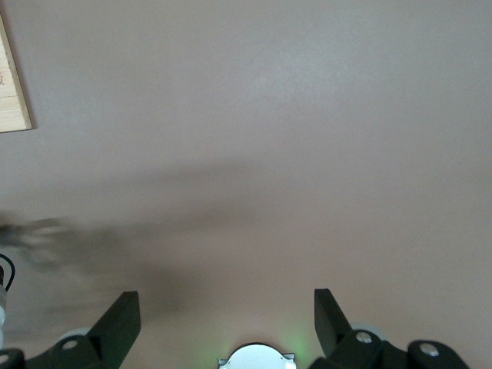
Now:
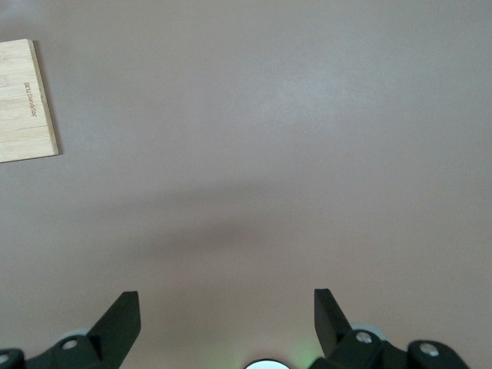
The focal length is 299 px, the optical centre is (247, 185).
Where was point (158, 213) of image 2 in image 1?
[144, 194]
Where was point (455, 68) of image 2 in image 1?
[464, 45]
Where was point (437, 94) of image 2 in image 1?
[442, 72]
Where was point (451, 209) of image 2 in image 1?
[449, 194]
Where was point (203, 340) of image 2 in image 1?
[191, 324]
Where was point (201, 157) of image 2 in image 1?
[190, 134]
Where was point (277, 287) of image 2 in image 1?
[269, 272]
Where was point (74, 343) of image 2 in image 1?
on the gripper
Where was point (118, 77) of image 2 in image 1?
[97, 43]
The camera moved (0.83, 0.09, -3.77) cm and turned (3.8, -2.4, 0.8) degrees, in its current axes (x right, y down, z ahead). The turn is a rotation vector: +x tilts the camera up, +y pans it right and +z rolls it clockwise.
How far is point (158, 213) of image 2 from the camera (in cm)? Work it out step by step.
Same point in image 1: (144, 194)
Lens distortion: small
Without the rotation = (144, 194) rotated by (-3.8, 2.4, -0.8) degrees = (158, 215)
Shift in y = 215 − 213 = 2 px, too small to triangulate
Estimated depth ≈ 66.7 cm
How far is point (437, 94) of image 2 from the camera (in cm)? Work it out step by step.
Same point in image 1: (442, 72)
Lens distortion: small
Without the rotation = (442, 72) rotated by (-3.8, 2.4, -0.8) degrees = (454, 89)
Shift in x = 454 − 437 = 17 px
Pixels from centre = 454 − 247 = 207 px
Depth = (focal length × move right − pixels from centre × move ahead) / shift = (299 × 0.83 − 207 × (-3.77)) / 17 = (248.17 − (-780.39)) / 17 = 1028.56 / 17 = 60.5 cm
